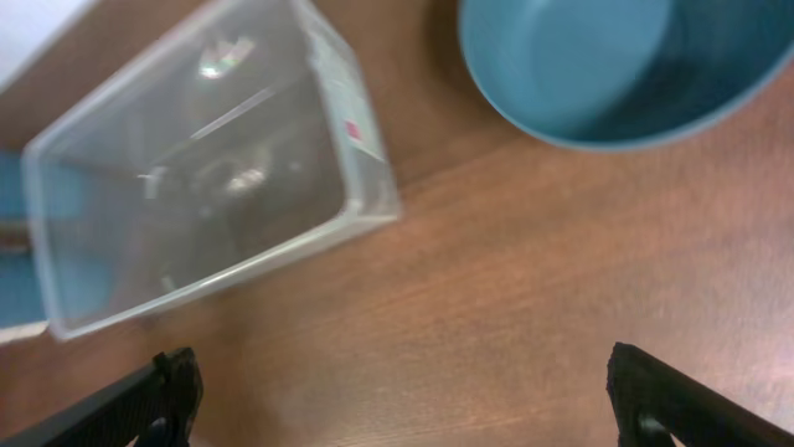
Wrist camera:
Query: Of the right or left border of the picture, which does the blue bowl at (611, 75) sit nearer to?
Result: Right
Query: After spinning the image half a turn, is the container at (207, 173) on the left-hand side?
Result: No
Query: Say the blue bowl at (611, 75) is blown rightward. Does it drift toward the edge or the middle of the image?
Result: The edge
